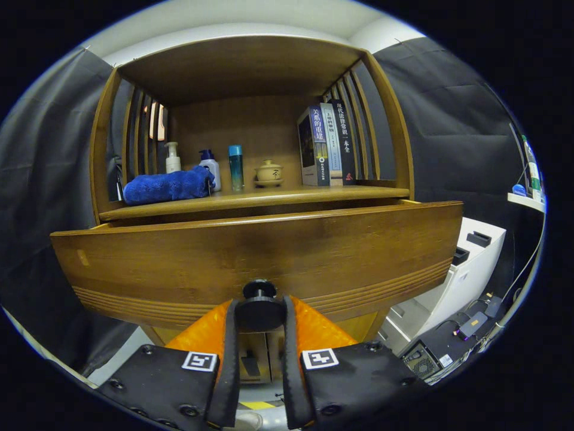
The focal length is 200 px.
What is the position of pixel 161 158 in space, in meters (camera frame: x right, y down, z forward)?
(-0.328, -0.180, 0.425)

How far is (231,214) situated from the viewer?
24.9cm

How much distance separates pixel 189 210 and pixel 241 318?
0.174 metres

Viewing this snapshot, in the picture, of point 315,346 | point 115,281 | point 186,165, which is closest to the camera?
point 315,346

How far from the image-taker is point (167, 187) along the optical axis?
272 millimetres

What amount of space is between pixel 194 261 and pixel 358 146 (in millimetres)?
427

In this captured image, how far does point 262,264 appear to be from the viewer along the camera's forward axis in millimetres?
141

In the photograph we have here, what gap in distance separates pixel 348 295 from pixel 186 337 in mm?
140

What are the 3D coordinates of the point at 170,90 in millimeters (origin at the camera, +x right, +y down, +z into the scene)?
(-286, -391, 342)

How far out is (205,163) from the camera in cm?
45.4

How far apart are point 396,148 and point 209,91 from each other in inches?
19.63

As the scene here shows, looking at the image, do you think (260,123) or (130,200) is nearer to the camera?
(130,200)

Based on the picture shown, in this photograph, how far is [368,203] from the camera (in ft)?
0.927

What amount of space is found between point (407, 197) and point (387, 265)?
0.575 ft

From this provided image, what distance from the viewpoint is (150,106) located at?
1.066 ft

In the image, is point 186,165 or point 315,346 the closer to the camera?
point 315,346

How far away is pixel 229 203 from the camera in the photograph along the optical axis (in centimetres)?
23.2

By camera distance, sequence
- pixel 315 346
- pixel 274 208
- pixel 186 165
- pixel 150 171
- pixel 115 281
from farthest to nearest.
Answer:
pixel 186 165 > pixel 150 171 > pixel 274 208 > pixel 115 281 > pixel 315 346

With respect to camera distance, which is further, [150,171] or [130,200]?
[150,171]

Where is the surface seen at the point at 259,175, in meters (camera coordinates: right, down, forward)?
(-0.068, -0.117, 0.490)

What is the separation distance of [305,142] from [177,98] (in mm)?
405

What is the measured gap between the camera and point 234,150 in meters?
0.457

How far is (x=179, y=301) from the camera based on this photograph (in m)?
0.135
